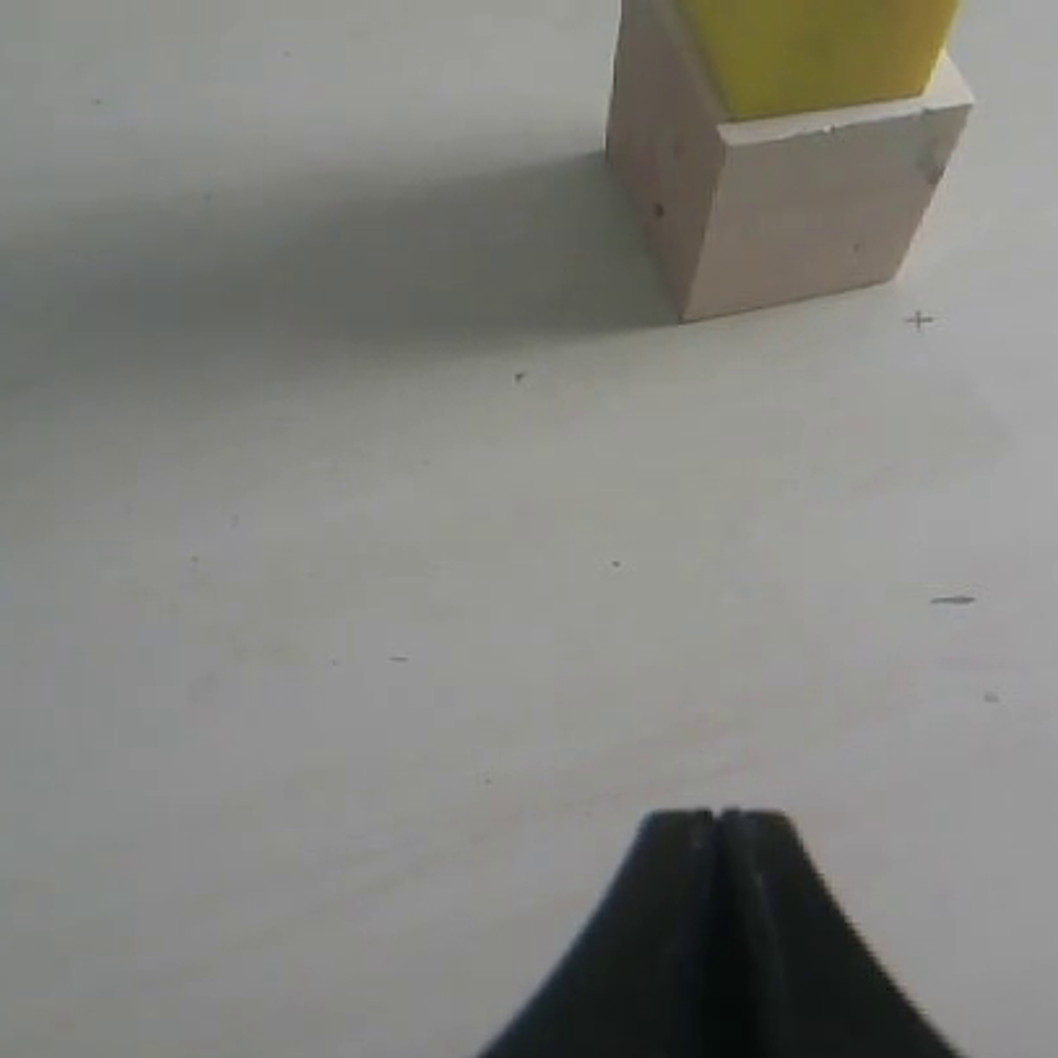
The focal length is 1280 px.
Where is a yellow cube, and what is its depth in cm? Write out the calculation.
Location: (781, 53)
Opposite edges: (708, 59), (937, 59)
Span in pixels = 937 − 708 = 229 px
Real span ≈ 6.5 cm
Depth = focal length × real span ÷ span in pixels = 1280 × 6.5 ÷ 229 = 36.3 cm
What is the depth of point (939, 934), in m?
0.341
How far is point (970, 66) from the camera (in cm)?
50.1
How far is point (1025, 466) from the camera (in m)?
0.416
